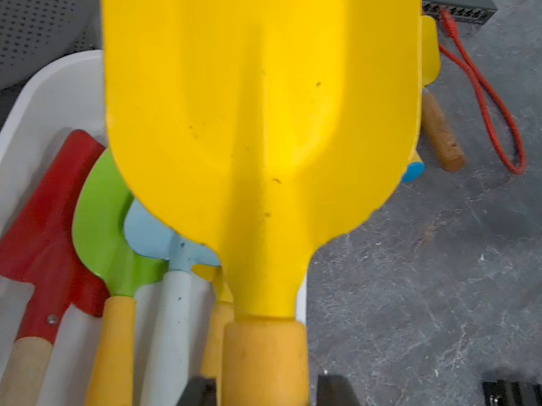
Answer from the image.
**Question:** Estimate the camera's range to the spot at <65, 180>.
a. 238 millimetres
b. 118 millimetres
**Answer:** a.

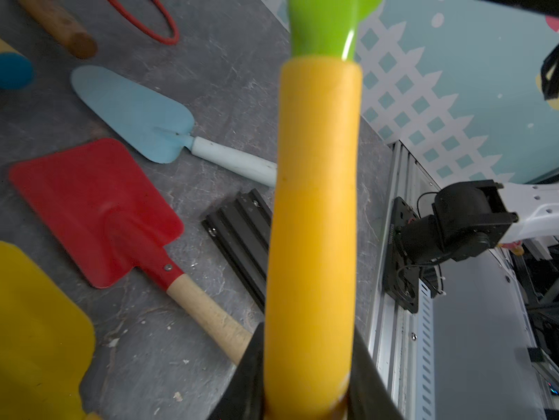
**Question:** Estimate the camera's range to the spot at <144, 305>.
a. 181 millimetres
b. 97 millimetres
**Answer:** a.

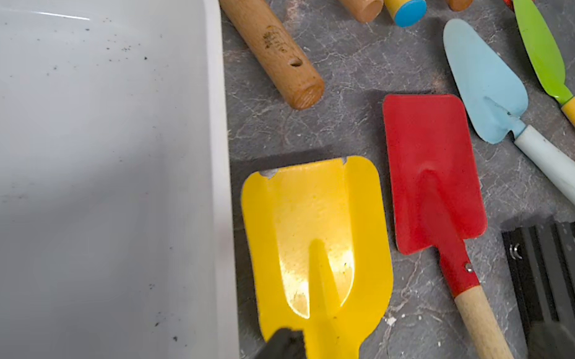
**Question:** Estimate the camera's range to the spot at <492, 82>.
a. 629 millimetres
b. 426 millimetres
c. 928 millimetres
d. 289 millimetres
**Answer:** d.

